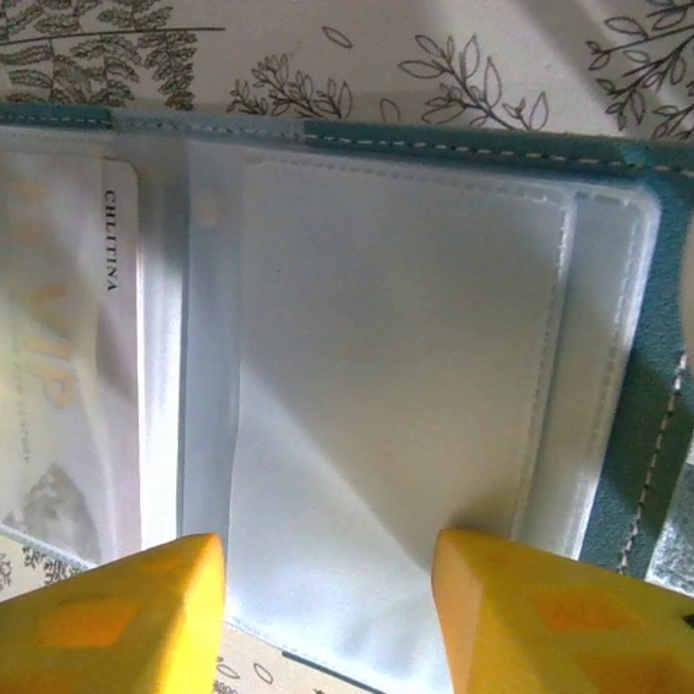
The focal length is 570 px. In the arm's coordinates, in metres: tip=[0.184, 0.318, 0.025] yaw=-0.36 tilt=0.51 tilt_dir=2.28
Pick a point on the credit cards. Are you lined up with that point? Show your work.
Credit cards: pixel (46, 376)
Going straight down, the gripper lands at: (349, 543)
Error right in the picture ≈ -0.065 m
Error up in the picture ≈ 0.026 m
Picture right, in the arm's axes = (cos(yaw), sin(yaw)) = (cos(-0.36), sin(-0.36)) = (0.936, -0.352)
Picture up, in the arm's axes = (-sin(yaw), cos(yaw)) = (0.352, 0.936)
Move = error right × picture right + error up × picture up = -0.065 × (0.936, -0.352) + 0.026 × (0.352, 0.936) = (-0.052, 0.047) m
Target = tip + move = (0.184, 0.318) + (-0.052, 0.047) = (0.132, 0.365) m
Distance to move = √((-0.052)² + 0.047²) = 0.070 m
Lined up (within 0.02 m)? 0.070 ≥ 0.02, so no
